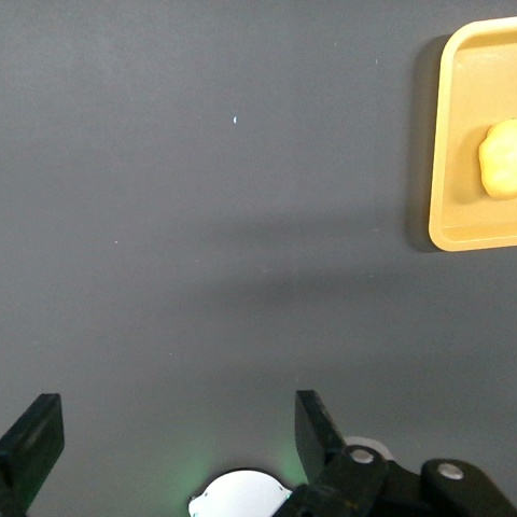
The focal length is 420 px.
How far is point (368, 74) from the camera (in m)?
0.49
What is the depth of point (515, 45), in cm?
48.2
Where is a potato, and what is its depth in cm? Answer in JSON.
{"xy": [513, 158], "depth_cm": 47.8}
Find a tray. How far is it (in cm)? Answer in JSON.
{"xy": [462, 231], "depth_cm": 54.9}
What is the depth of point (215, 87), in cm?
49.8
